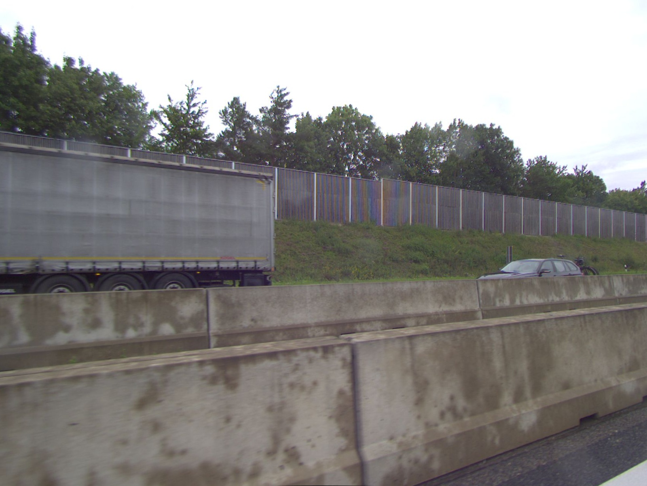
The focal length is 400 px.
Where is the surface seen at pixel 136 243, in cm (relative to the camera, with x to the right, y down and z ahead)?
(-493, 1, 1057)

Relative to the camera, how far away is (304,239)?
13.1m

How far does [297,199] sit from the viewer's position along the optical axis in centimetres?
1303

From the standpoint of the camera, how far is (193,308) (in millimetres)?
5867

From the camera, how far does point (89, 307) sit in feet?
17.0

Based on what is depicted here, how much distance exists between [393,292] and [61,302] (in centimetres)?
541

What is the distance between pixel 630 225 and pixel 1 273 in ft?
284

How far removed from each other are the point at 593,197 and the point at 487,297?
2842 inches

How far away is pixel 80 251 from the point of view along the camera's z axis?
9919mm

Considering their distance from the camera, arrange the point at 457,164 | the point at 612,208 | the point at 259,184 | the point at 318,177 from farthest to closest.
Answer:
the point at 612,208 > the point at 457,164 > the point at 318,177 > the point at 259,184

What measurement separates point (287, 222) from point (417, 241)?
2726 cm

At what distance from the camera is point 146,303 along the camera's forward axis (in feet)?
18.3

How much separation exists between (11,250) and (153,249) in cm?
302

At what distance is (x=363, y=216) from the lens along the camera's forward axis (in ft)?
134

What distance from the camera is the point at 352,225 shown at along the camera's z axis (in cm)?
3792

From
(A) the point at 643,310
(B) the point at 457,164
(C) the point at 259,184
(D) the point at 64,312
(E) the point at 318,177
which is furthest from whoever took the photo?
(B) the point at 457,164

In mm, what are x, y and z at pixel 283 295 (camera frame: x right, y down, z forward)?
(-663, 831, 6603)

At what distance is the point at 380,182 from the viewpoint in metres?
42.1

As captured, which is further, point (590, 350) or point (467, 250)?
point (467, 250)

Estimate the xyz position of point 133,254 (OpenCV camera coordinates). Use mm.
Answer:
(-5004, 297, 10515)

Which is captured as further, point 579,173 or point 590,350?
point 579,173

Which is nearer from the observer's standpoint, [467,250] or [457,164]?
[467,250]

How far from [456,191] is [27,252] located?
45.3 meters
